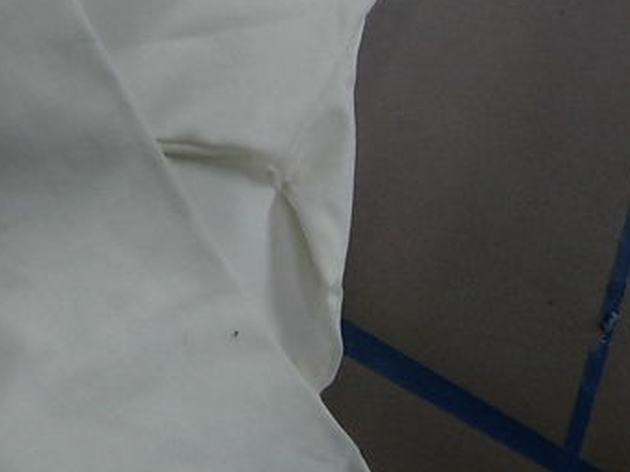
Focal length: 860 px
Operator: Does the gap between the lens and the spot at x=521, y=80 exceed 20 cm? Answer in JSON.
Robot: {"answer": true}
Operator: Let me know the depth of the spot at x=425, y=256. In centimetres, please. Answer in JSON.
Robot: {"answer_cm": 31.2}
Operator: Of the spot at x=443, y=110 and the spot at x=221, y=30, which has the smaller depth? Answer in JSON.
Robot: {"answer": "spot at x=221, y=30"}
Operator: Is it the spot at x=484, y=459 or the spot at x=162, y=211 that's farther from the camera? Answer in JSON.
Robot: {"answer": "spot at x=484, y=459"}
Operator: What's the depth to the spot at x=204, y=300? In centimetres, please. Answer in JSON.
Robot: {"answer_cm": 25.5}
